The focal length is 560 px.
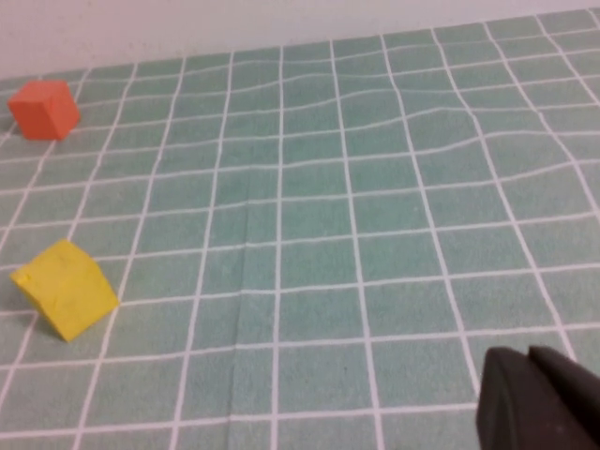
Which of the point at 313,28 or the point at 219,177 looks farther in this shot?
the point at 313,28

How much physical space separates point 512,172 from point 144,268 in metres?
0.258

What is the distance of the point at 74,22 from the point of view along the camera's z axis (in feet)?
1.871

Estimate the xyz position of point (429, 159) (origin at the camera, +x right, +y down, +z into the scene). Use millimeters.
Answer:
(101, -53, 417)

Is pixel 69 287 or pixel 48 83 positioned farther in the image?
pixel 48 83

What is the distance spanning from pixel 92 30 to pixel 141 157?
0.646 ft

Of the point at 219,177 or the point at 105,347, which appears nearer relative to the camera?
the point at 105,347

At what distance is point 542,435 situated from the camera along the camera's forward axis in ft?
0.264

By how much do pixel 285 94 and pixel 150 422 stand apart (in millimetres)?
321

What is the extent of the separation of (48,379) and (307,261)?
162 millimetres

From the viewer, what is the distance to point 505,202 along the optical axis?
37.5cm

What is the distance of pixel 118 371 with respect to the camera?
1.022ft

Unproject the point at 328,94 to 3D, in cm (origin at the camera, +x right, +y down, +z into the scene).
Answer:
(3.2, -12.2, 50.2)

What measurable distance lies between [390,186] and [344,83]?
0.501ft

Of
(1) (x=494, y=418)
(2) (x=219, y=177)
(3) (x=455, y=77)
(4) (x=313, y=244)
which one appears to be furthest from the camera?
(3) (x=455, y=77)

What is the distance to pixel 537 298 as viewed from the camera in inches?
12.48

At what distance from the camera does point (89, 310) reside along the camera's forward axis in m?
0.331

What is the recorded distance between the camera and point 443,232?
36.2 cm

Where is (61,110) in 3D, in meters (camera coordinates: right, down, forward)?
(-0.202, -0.106, 0.498)

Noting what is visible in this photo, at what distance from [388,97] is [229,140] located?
0.463 feet

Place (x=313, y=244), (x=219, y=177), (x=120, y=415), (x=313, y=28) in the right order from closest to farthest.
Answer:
(x=120, y=415), (x=313, y=244), (x=219, y=177), (x=313, y=28)

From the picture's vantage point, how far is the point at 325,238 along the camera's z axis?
0.369 meters

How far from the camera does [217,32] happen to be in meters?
0.576
